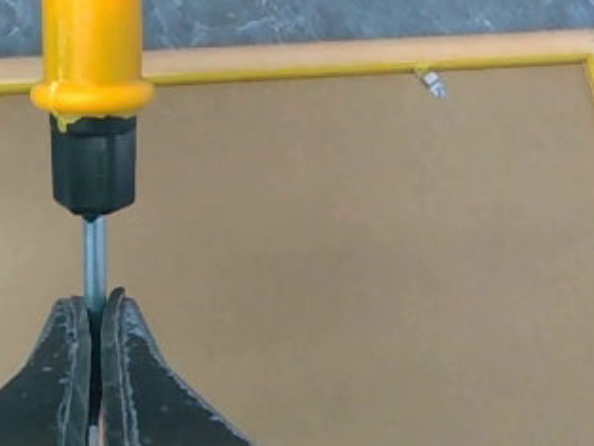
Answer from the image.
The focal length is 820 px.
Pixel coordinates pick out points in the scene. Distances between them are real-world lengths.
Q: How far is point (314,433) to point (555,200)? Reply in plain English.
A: Point (555,200) lies at a distance from point (314,433) of about 18.3 cm.
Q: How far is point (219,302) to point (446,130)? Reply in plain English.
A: Point (446,130) lies at a distance from point (219,302) of about 15.9 cm.
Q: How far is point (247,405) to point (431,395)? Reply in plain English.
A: Point (431,395) lies at a distance from point (247,405) of about 9.0 cm.
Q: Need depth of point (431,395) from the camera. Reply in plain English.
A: The distance between the lens and point (431,395) is 41.4 cm.
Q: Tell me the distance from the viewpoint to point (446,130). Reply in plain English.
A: The depth at point (446,130) is 46.4 cm.
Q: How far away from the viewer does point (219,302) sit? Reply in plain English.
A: Seen from the camera, point (219,302) lies at a depth of 39.6 cm.
